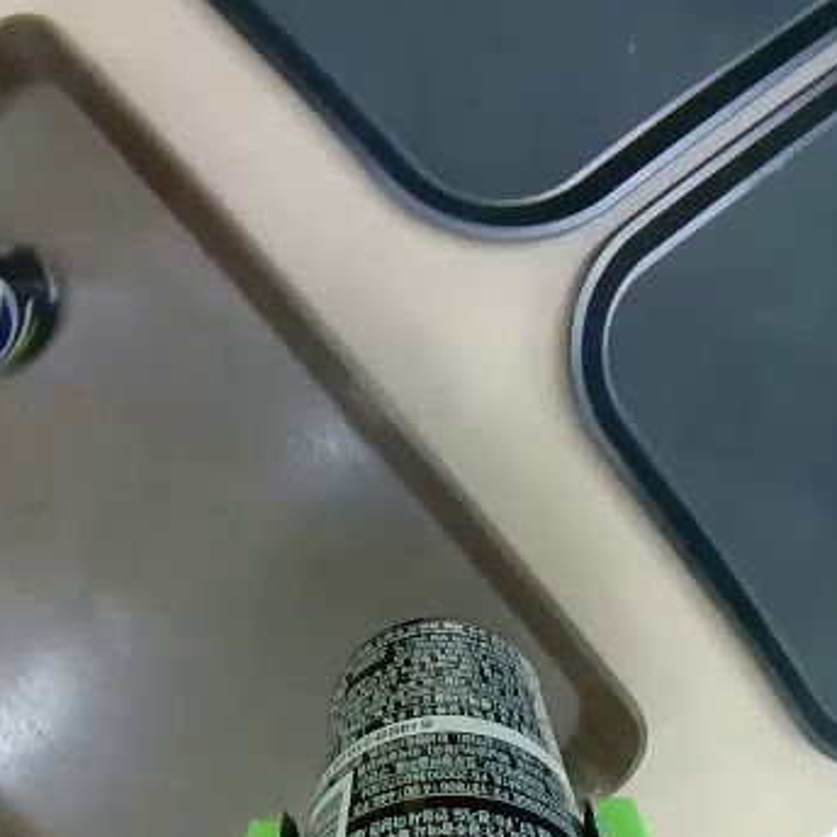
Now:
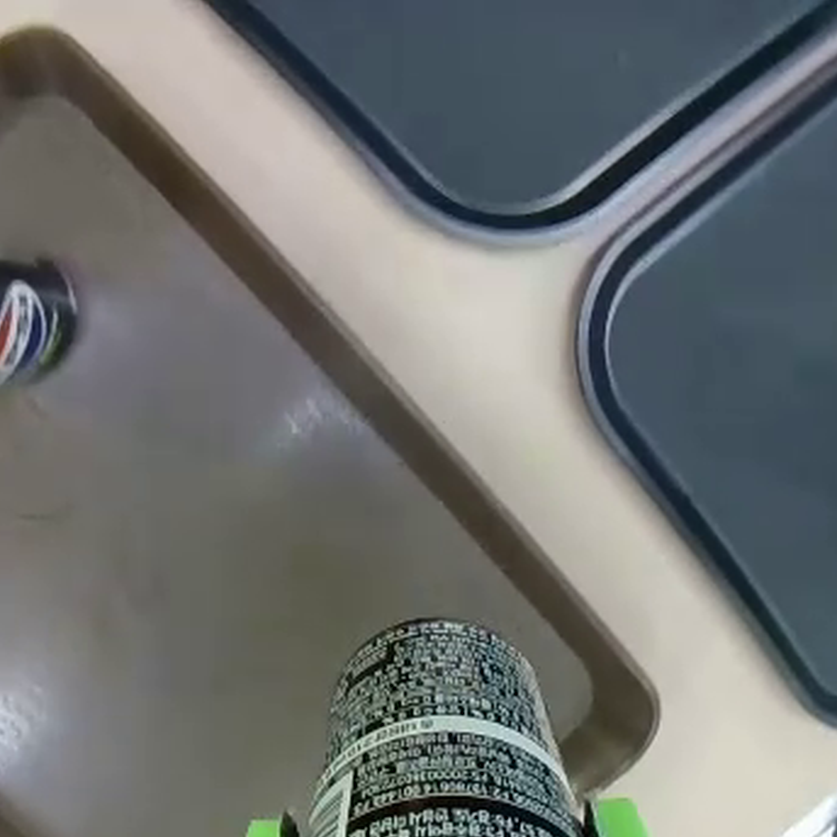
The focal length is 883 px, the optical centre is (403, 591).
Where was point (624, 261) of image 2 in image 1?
[623, 259]
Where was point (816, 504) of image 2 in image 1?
[828, 525]
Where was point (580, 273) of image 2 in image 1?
[576, 271]
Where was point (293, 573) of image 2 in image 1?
[271, 575]
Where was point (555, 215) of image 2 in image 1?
[552, 209]
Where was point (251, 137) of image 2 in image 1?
[238, 127]
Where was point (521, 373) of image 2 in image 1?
[513, 376]
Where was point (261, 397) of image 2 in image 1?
[242, 394]
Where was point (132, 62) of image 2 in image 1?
[121, 50]
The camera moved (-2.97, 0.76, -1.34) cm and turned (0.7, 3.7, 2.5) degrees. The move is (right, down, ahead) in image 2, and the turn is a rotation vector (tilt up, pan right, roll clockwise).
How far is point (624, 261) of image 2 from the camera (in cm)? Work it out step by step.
In image 1: (623, 259)
Lens distortion: too large to triangulate
Estimated depth ≈ 32.2 cm
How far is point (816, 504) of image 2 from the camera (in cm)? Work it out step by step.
In image 1: (828, 525)
Lens distortion: too large to triangulate
Estimated depth ≈ 35.5 cm
